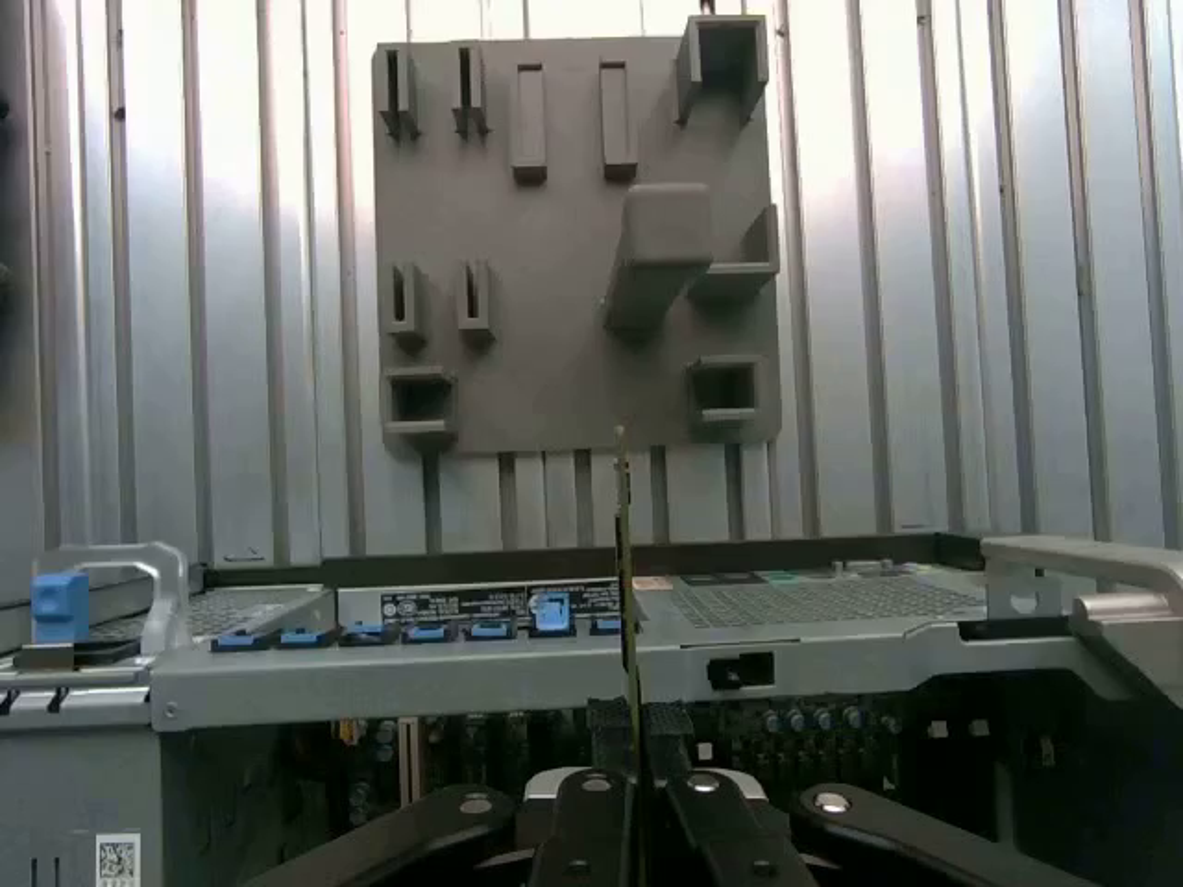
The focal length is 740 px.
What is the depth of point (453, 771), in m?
0.357
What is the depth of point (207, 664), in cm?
21.7
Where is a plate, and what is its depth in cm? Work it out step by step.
Position in the image: (555, 241)
Opposite edges: (567, 40), (584, 448)
Span in pixels = √((584 - 567)² + (448 - 40)²) = 408 px
Actual span ≈ 21.6 cm
Depth = focal length × actual span / span in pixels = 740 × 21.6 / 408 = 39.2 cm
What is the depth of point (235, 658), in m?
0.220
